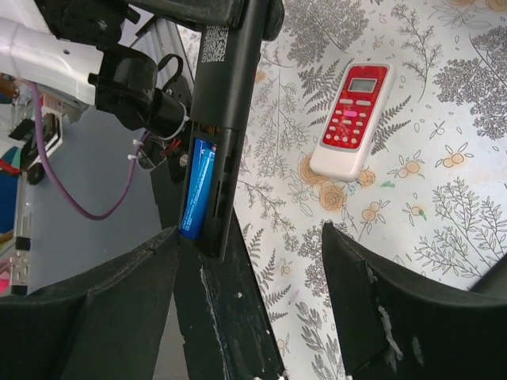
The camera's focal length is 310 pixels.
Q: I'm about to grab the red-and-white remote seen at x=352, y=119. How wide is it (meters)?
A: About 0.050 meters.
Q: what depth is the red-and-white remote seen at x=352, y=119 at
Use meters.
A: That's 0.321 meters.
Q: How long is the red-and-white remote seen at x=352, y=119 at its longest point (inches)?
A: Roughly 5.2 inches.
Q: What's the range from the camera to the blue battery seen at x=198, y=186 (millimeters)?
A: About 139 millimeters.
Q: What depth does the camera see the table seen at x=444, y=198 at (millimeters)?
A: That's 271 millimeters.
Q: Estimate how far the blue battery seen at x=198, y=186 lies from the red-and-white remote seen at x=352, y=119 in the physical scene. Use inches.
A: The distance is about 9.2 inches.
